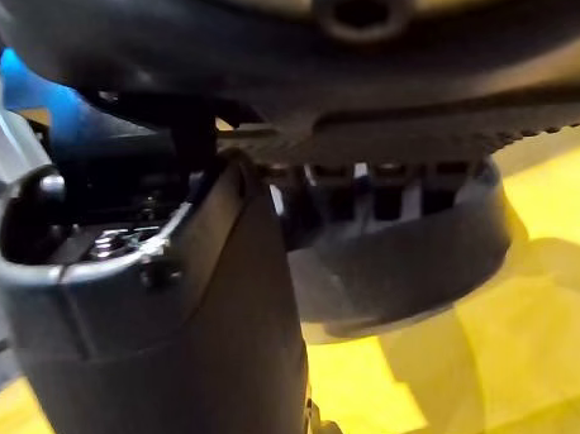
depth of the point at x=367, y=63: 5.2 centimetres
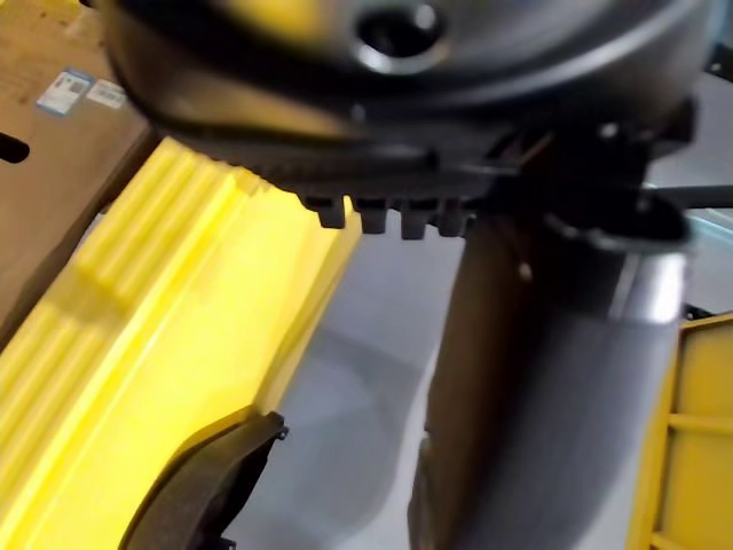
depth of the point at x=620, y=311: 4.4 centimetres
